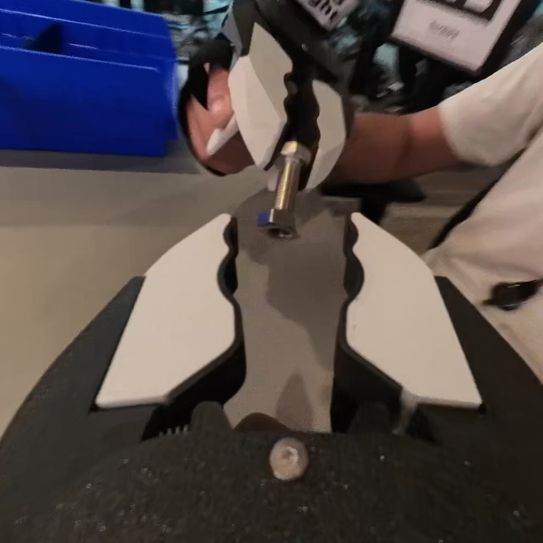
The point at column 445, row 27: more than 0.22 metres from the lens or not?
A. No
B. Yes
B.

